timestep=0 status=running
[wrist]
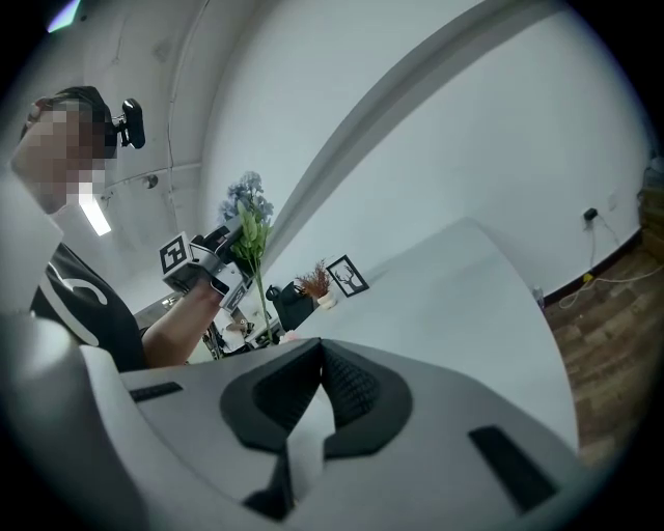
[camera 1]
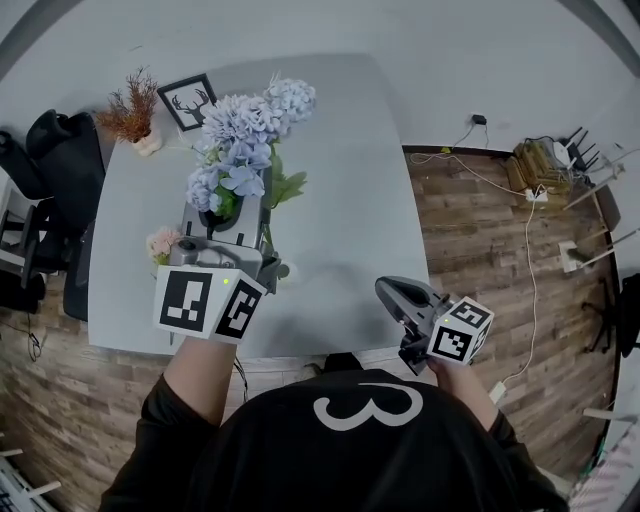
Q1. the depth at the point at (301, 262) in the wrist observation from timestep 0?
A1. Estimated at 141.6 cm.

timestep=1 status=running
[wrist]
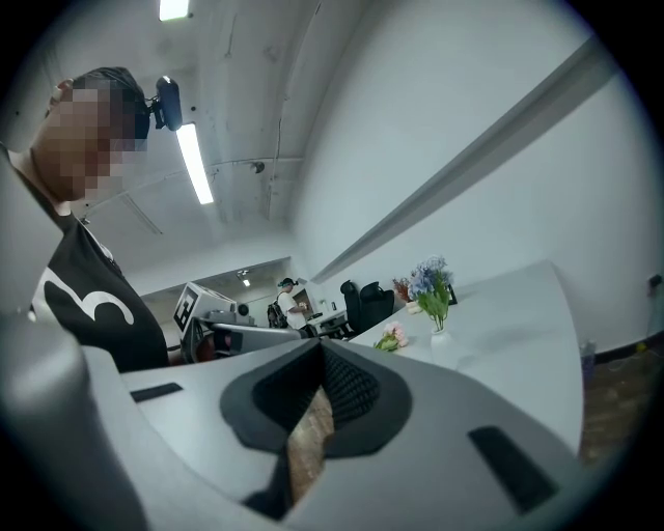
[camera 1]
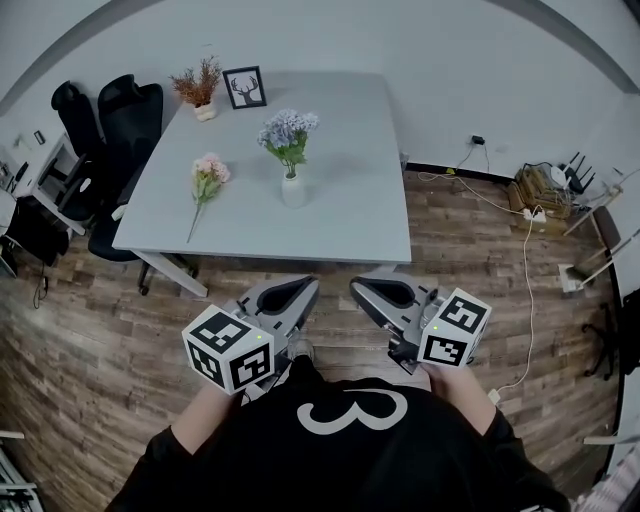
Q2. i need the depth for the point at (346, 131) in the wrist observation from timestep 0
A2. Its depth is about 66.9 cm.

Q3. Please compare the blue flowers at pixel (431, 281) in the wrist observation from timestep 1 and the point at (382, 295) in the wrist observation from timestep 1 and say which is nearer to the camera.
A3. The blue flowers at pixel (431, 281) in the wrist observation from timestep 1 is closest.

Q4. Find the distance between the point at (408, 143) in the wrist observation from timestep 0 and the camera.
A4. About 60.2 cm from the camera.

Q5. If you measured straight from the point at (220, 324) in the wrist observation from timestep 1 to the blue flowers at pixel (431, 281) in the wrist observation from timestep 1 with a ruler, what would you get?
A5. I'd say 42.1 cm.

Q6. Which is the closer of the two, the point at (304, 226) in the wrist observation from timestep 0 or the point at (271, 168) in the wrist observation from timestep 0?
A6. That would be the point at (271, 168) in the wrist observation from timestep 0.

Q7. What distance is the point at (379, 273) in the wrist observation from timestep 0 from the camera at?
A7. 84.0 cm from the camera.

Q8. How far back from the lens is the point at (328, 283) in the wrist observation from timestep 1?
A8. The depth is 283.5 cm.

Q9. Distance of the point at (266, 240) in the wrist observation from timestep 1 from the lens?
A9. It's 325.3 cm away.

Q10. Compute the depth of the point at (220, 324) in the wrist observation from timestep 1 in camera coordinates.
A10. Approximately 15.0 cm.

